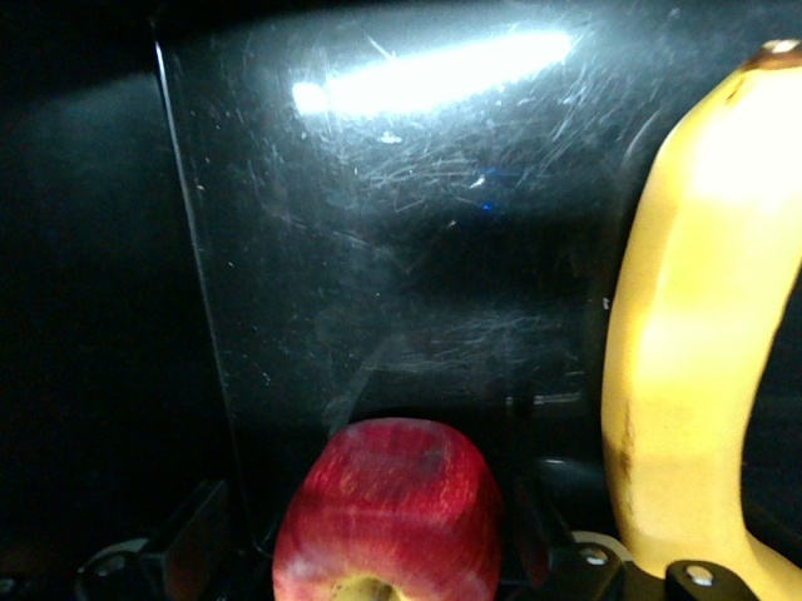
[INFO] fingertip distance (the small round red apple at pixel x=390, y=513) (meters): 0.042
